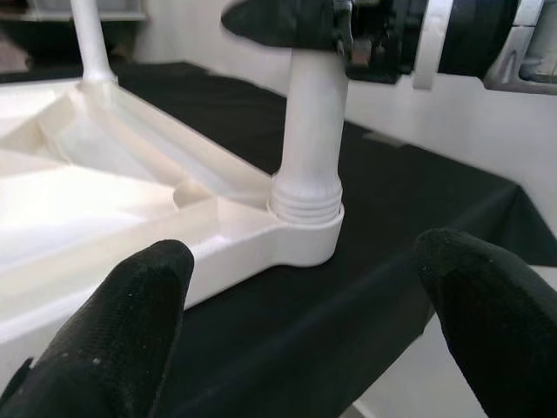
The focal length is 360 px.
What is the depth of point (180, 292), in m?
0.09
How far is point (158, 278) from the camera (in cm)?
7.7
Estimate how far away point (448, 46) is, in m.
0.17
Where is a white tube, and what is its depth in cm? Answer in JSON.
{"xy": [306, 195], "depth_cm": 24.8}
